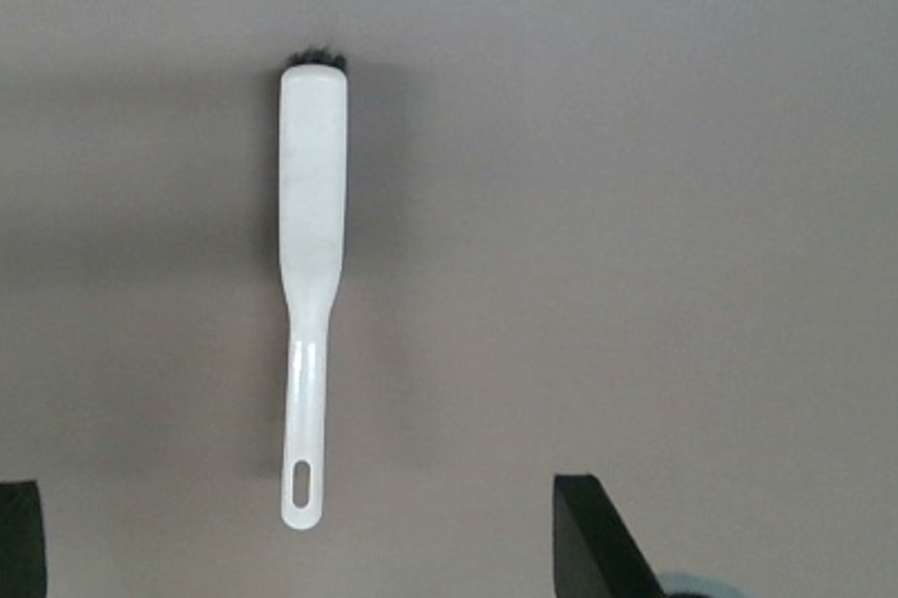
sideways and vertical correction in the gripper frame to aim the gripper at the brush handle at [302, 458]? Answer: 0.8 inches left, 6.7 inches down.
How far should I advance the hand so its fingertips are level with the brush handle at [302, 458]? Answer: About 15.1 inches.
